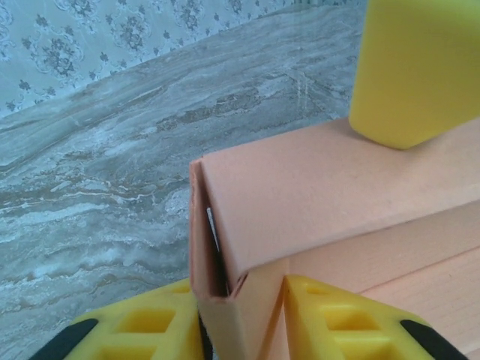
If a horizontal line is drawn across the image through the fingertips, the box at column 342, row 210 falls above it.
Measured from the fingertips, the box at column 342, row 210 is 0.042m away.
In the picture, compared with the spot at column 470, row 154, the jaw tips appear lower.
